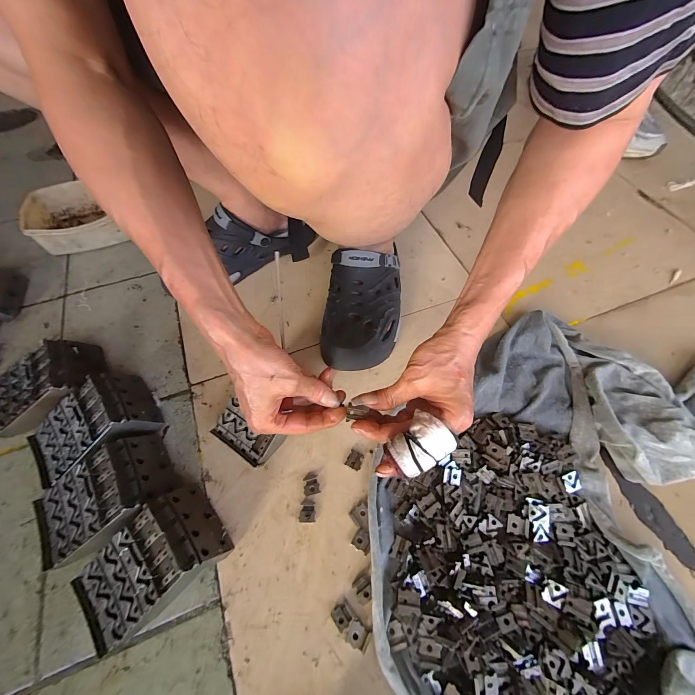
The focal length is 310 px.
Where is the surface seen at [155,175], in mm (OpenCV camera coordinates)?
(-166, -149, 264)

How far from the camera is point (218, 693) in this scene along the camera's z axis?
291mm

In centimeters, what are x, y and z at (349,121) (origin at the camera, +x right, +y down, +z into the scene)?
(0.1, -7.8, 10.5)

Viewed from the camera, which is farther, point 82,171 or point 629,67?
point 82,171

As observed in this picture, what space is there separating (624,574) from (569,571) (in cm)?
6.6

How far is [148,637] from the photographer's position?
12.26 inches

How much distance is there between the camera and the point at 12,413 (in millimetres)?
389

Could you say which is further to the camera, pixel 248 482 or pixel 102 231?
pixel 102 231

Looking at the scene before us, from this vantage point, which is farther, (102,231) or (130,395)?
(102,231)

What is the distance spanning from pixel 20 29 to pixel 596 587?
0.698 metres

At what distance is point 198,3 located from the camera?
3.20 inches

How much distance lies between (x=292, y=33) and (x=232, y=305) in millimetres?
222

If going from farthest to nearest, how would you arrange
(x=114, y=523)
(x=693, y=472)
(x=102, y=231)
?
(x=102, y=231) > (x=693, y=472) > (x=114, y=523)

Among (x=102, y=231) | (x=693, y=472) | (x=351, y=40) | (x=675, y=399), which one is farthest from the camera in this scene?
(x=102, y=231)

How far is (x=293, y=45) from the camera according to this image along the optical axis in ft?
0.278

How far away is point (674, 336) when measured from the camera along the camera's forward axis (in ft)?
1.616

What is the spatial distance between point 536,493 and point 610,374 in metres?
0.216

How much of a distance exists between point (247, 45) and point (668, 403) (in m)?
0.571

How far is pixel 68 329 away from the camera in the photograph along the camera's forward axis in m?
0.493

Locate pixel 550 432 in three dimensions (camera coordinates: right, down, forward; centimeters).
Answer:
(27.4, 11.5, 41.3)

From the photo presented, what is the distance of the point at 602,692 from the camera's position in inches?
11.14

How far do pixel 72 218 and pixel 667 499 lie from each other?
1.082m

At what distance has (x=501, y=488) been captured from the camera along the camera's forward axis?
373mm
